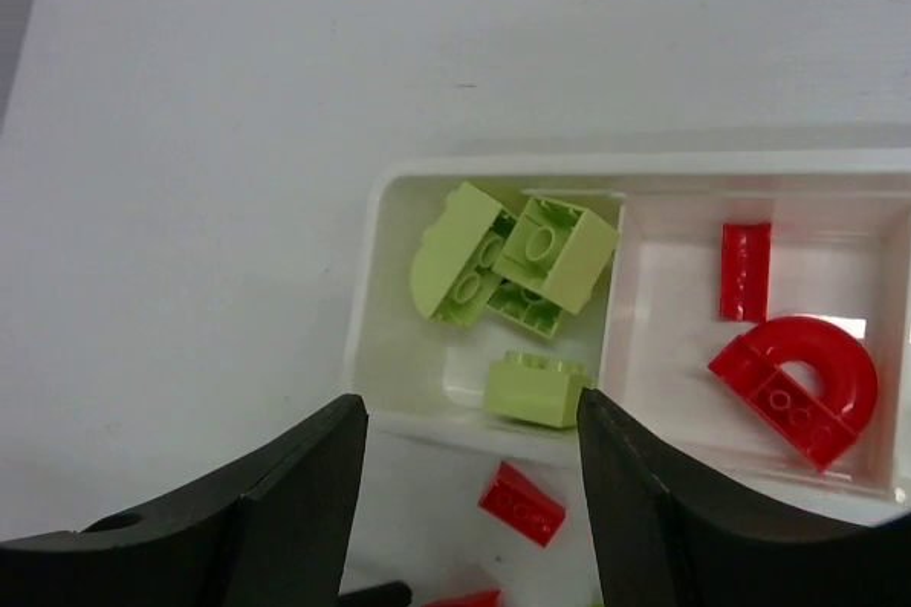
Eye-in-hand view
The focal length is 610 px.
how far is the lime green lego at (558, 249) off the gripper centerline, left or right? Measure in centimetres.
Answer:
2.8 cm right, approximately.
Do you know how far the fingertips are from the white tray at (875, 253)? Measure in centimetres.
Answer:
The white tray at (875, 253) is 15.5 cm away.
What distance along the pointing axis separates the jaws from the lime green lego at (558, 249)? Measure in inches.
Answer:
2.9 in more.
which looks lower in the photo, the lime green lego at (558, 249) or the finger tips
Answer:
In the photo, the finger tips appear lower than the lime green lego at (558, 249).
